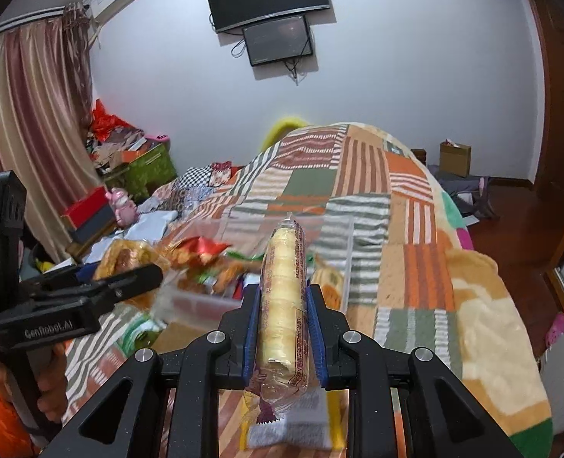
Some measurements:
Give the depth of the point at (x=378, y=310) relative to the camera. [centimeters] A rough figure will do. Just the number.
25
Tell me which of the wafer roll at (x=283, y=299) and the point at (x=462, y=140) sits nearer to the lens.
wafer roll at (x=283, y=299)
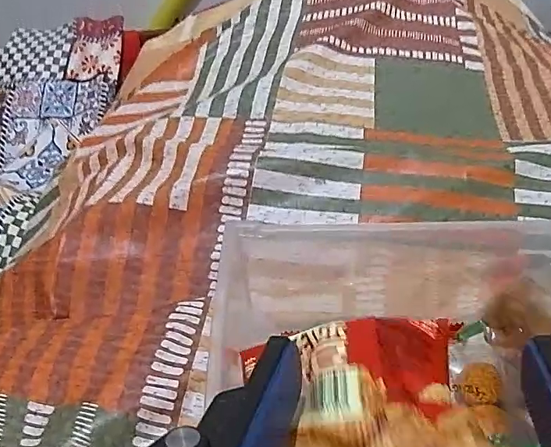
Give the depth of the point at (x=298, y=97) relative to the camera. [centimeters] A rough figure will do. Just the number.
41
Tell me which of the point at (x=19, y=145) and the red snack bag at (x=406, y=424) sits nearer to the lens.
red snack bag at (x=406, y=424)
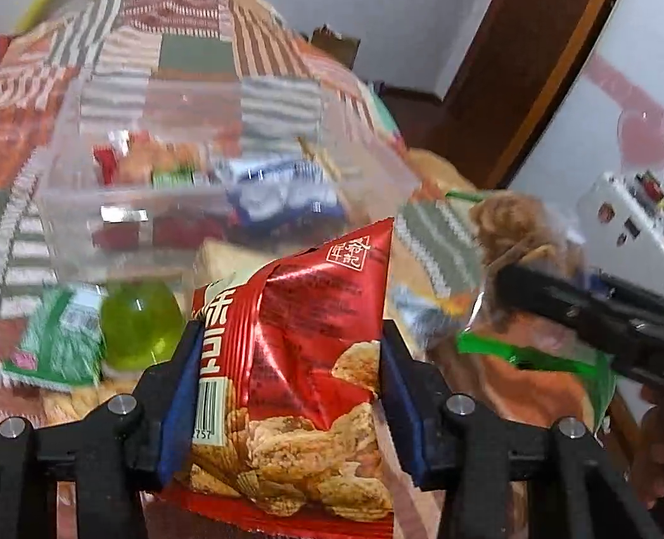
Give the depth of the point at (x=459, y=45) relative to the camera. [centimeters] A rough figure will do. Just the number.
206
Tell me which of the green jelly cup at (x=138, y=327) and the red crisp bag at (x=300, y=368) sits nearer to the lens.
red crisp bag
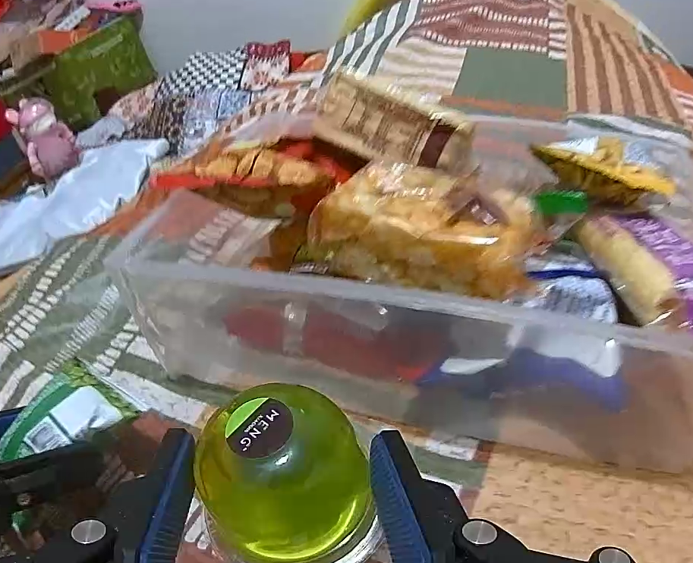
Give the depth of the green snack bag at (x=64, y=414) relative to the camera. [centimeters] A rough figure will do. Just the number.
15
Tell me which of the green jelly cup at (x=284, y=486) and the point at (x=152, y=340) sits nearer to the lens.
green jelly cup at (x=284, y=486)
